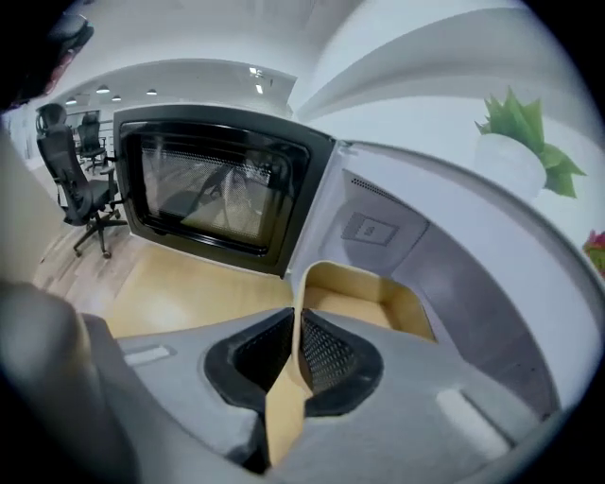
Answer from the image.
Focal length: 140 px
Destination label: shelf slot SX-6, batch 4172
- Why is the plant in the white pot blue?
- The plant in the white pot is actually green, not blue.
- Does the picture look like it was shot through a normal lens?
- No, it has strong fisheye-style distortion, with curved lines and dark corners.
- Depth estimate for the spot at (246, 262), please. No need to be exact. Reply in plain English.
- The depth of the spot at (246, 262) is 25 cm.
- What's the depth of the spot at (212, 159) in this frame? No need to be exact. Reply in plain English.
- In camera coordinates, the spot at (212, 159) has a depth of 16 cm.
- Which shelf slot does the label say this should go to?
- The label says it should go to shelf slot SX-6.
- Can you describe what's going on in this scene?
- A gray gripper with dark textured fingertips is holding a tan tray-like item by its long flat handle at an open microwave. The microwave door is swung out to the left over a light wooden surface, and a green plant in a white pot is at the upper right. Black office chairs stand in the background on the left.
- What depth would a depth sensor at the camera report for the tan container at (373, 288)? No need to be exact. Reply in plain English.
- The camera is separated from the tan container at (373, 288) by 16 cm.
